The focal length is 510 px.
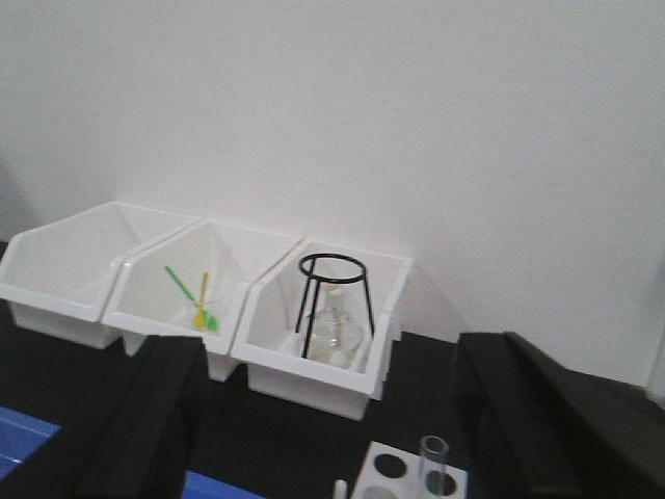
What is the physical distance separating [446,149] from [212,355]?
373 mm

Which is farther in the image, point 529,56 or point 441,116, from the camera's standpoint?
point 441,116

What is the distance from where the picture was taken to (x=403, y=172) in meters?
0.667

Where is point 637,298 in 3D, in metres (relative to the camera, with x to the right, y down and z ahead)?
(0.376, 0.079, 0.631)

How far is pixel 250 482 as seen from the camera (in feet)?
1.489

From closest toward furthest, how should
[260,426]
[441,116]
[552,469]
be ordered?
1. [552,469]
2. [260,426]
3. [441,116]

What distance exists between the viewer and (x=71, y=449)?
0.074m

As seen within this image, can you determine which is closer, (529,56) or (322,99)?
(529,56)

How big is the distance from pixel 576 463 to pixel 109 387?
78 millimetres

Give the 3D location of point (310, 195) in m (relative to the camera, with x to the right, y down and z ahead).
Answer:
(-0.028, -0.054, 0.714)

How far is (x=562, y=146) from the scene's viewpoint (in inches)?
23.80

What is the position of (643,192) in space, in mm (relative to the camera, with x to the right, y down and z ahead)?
(363, -48, 595)

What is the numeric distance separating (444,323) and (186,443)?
2.123ft

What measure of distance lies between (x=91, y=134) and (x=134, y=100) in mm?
97

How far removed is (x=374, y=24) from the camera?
622 millimetres

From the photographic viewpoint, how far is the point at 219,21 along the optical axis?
26.54 inches

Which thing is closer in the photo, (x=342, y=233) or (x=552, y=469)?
(x=552, y=469)

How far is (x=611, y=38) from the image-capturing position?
55.9 centimetres

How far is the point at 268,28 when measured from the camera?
659 mm

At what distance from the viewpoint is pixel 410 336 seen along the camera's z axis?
722mm

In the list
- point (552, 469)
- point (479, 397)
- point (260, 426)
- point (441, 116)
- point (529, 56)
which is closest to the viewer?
point (552, 469)

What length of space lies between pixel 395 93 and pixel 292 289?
282 mm

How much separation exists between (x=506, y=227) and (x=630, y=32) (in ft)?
0.821
